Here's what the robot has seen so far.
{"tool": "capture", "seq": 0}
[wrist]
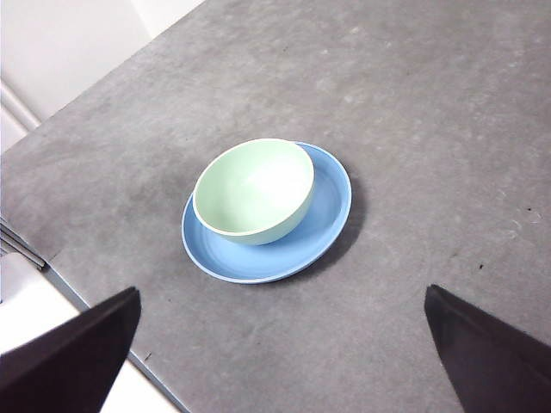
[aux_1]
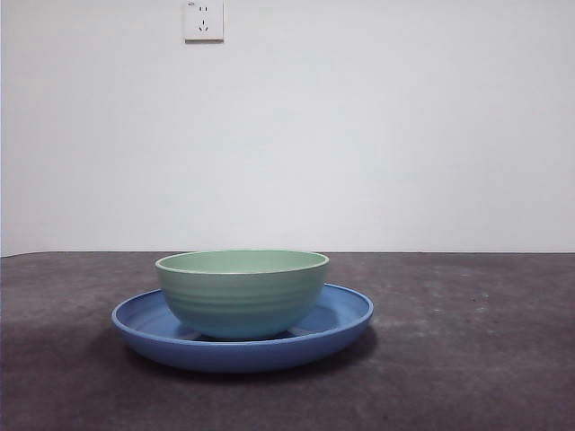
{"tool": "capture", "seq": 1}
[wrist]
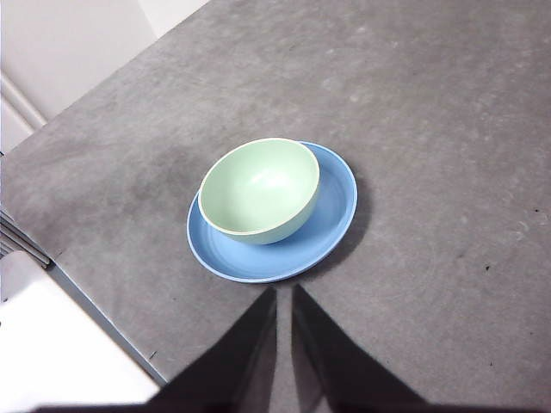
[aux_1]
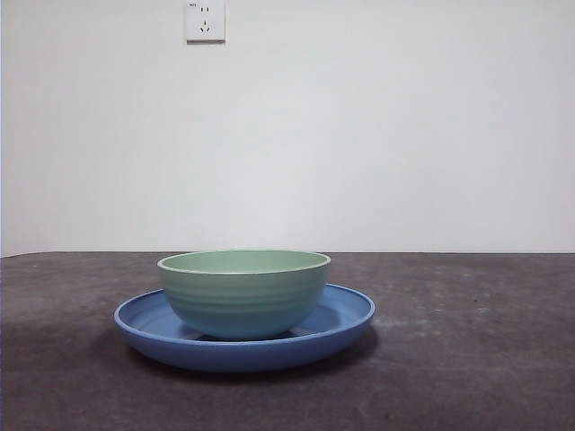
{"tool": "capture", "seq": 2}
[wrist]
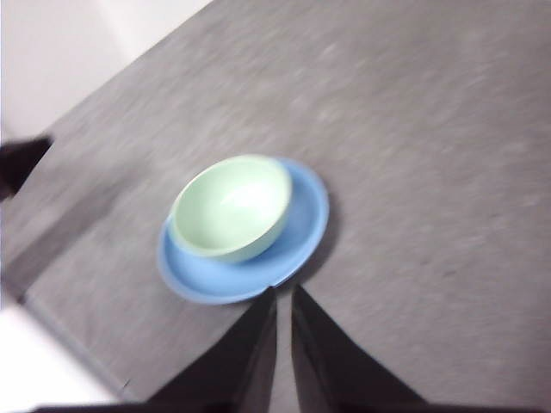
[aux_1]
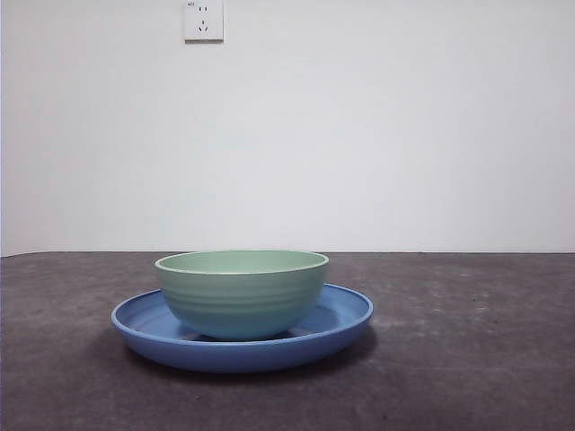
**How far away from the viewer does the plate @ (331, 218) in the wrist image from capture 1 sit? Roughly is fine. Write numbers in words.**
Four hundred twenty-seven millimetres

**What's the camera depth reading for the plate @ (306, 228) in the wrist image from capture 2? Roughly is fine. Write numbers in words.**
Four hundred forty-three millimetres

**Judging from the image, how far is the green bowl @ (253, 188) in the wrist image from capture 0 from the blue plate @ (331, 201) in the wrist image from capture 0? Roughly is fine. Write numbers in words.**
Ninety-nine millimetres

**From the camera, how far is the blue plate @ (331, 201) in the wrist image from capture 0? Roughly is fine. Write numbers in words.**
Four hundred thirty-nine millimetres

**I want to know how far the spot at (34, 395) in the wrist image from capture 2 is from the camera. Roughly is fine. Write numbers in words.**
Three hundred ninety-nine millimetres

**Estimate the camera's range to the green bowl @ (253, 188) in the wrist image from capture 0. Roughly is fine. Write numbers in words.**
Four hundred seventy-three millimetres

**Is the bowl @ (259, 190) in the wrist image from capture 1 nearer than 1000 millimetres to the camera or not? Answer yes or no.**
Yes

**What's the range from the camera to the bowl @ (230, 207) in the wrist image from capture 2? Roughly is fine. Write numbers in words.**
Four hundred eighty millimetres

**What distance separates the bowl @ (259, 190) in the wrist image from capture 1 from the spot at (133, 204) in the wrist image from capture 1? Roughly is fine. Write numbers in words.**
One hundred ninety millimetres

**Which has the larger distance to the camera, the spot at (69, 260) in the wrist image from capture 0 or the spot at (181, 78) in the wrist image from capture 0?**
The spot at (181, 78) in the wrist image from capture 0

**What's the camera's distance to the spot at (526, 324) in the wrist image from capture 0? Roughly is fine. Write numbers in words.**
Three hundred eighteen millimetres

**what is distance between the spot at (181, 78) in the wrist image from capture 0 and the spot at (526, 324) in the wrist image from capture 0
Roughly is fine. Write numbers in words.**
Six hundred thirty-nine millimetres

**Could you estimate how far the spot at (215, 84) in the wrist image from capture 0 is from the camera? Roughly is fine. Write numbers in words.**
Six hundred sixty-nine millimetres

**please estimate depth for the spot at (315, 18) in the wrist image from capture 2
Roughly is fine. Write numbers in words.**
Seven hundred seventy-seven millimetres

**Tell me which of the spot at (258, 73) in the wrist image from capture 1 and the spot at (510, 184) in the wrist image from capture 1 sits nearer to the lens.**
The spot at (510, 184) in the wrist image from capture 1

